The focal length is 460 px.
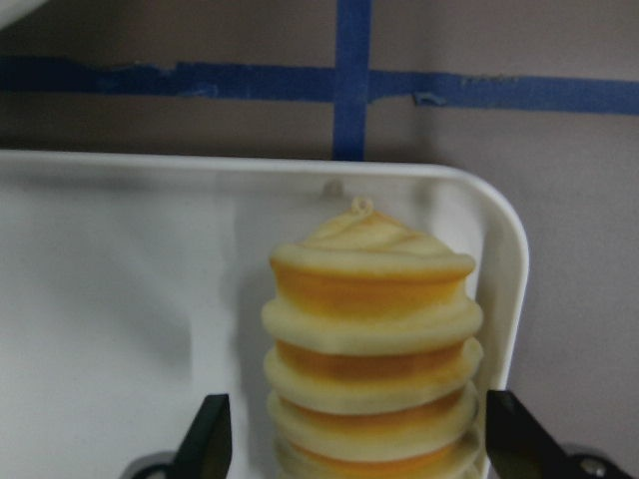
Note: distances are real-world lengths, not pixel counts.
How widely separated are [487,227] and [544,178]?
0.024 m

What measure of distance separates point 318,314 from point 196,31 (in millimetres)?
88

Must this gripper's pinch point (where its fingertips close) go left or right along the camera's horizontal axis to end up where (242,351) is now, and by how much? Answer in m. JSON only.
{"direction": "left", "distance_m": 0.040}

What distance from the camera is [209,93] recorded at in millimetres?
138

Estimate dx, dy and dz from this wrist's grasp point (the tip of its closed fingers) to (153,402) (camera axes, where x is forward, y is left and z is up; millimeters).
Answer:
(11, 74, -3)

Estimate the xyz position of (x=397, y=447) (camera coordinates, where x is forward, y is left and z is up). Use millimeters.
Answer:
(124, -20, -56)

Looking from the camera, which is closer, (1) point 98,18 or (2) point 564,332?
(1) point 98,18

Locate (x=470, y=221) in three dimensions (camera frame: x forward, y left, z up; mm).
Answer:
(149, -48, 6)

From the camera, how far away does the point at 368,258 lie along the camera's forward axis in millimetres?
119

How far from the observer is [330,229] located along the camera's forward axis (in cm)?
13.1

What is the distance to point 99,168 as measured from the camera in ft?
0.466

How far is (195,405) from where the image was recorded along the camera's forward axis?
172 mm

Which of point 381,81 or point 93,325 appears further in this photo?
point 93,325

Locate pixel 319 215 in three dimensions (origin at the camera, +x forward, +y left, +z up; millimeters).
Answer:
(149, 1, 8)

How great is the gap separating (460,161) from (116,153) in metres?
0.107

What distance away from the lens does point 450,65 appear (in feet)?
0.449

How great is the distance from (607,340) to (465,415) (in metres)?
0.072

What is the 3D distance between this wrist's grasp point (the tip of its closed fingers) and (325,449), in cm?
3.4

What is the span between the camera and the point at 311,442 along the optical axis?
0.425 ft

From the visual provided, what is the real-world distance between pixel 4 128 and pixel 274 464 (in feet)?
0.492

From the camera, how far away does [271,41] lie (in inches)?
5.28

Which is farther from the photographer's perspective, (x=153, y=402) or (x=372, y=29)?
(x=153, y=402)

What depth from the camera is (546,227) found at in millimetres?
153

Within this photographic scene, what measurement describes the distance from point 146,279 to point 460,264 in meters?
0.101
